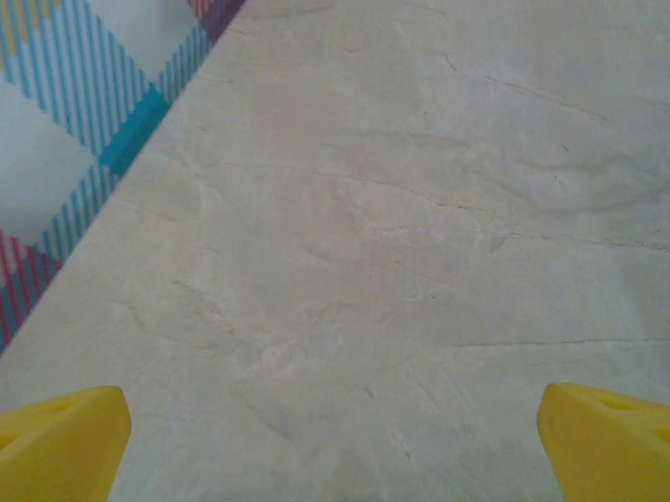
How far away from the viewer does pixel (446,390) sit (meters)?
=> 0.166 meters
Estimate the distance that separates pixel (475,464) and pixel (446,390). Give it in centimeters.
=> 2.8 centimeters
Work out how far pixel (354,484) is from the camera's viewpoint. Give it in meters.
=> 0.160 meters
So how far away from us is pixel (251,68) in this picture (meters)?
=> 0.313 meters
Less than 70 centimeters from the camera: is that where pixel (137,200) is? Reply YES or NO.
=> YES
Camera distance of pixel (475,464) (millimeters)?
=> 151 millimeters
